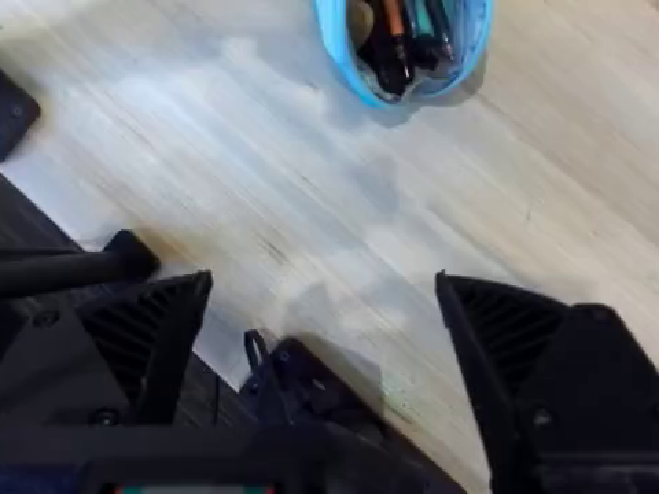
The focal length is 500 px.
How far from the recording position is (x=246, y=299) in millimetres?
427

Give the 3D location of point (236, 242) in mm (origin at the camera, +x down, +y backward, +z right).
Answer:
(-4, -427, -79)

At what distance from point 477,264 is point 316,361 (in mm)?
153

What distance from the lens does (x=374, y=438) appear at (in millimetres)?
398

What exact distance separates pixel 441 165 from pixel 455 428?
0.215 m

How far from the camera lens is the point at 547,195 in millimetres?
400

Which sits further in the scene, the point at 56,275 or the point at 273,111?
the point at 273,111

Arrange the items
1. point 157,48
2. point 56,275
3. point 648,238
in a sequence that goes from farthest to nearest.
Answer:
point 157,48, point 648,238, point 56,275

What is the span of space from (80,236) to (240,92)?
191mm

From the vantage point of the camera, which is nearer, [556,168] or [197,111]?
[556,168]

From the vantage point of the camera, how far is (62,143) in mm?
441

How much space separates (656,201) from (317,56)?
0.290 meters

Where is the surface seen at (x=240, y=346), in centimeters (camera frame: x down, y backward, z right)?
(8.5, -42.9, -7.6)

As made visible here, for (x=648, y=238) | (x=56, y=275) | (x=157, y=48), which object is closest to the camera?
(x=56, y=275)

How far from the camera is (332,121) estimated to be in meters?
0.416

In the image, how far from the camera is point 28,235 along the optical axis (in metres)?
1.270

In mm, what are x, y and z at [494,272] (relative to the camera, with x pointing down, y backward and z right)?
(20, -406, 132)

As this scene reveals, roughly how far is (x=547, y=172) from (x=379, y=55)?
6.31 inches

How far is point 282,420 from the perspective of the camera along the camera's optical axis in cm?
40.8

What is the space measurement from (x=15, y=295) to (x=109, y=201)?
15.8cm

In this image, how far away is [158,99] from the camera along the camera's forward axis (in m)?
0.430

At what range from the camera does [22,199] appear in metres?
1.272

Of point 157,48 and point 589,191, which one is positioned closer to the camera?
point 589,191
